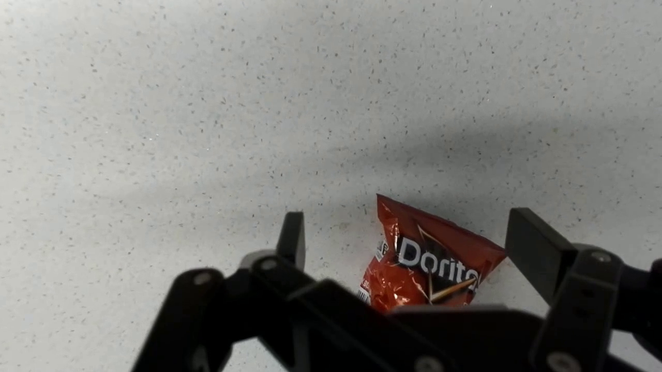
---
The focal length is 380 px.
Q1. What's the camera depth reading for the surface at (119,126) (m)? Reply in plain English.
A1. The depth is 0.310 m.

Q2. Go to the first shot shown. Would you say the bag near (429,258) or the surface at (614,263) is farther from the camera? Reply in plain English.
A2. The bag near (429,258) is farther.

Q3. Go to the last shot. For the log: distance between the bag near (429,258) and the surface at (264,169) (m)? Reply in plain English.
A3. 0.154 m or so.

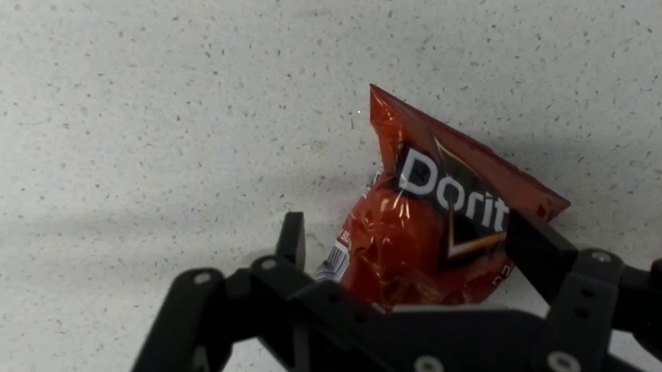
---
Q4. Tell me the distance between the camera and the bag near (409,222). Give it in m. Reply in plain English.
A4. I'd estimate 0.163 m.

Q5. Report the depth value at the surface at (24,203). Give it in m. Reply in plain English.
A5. Looks like 0.235 m.

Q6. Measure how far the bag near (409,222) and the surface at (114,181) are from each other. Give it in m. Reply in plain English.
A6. It's about 0.179 m.

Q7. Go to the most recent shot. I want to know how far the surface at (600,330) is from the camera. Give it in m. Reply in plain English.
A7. Depth: 0.080 m.

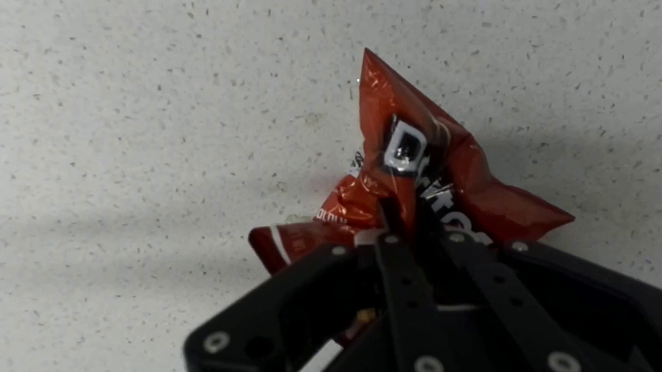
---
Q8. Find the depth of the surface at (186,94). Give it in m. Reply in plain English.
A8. I'd say 0.198 m.

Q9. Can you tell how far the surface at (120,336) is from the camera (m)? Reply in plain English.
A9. Maybe 0.250 m.

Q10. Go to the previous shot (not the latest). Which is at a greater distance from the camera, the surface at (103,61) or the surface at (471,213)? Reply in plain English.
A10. The farther one is the surface at (103,61).

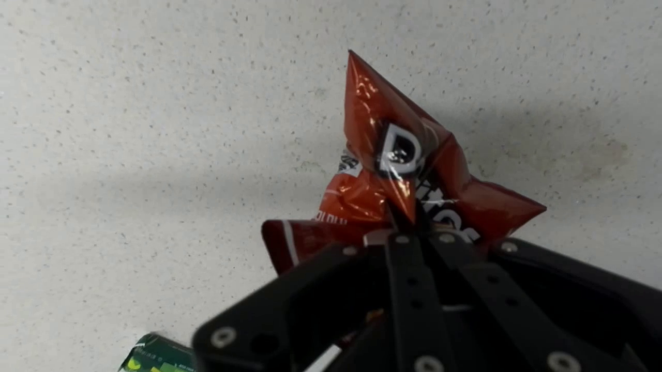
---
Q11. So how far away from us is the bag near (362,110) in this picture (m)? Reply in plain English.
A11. Roughly 0.156 m.

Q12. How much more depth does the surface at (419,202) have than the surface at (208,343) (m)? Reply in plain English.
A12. Depth difference is 0.072 m.

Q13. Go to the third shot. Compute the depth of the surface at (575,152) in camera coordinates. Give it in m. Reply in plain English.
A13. The surface at (575,152) sits about 0.206 m away.

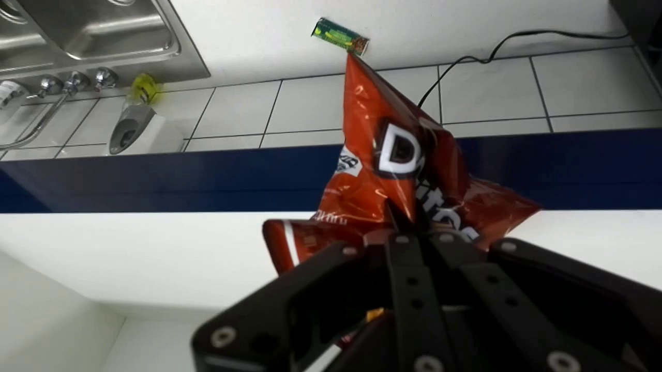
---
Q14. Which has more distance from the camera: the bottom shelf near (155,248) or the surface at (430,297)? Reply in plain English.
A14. That would be the bottom shelf near (155,248).

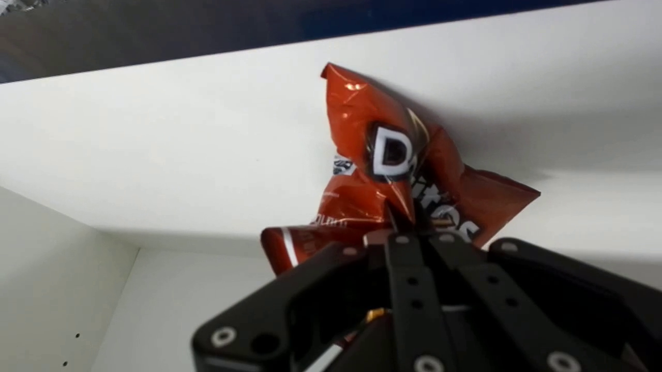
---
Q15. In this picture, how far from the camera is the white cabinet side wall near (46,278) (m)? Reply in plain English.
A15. Looks like 0.403 m.

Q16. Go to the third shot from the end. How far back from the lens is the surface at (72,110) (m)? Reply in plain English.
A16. Roughly 0.295 m from the viewpoint.

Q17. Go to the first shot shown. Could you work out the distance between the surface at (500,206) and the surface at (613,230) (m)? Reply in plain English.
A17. Roughly 0.110 m in a straight line.

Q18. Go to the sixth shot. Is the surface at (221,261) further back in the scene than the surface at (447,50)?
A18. Yes

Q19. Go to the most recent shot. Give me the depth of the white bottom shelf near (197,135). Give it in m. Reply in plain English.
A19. Depth: 0.229 m.

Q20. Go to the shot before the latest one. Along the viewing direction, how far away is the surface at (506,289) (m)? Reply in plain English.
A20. Looks like 0.095 m.

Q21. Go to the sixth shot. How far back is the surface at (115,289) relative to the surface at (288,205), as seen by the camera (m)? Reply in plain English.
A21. The surface at (115,289) is farther by 0.176 m.

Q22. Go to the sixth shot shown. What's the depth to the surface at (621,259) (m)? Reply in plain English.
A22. 0.284 m.

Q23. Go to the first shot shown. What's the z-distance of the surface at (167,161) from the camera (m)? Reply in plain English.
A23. It's 0.320 m away.

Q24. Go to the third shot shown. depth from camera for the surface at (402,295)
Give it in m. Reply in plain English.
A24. Estimated at 0.094 m.

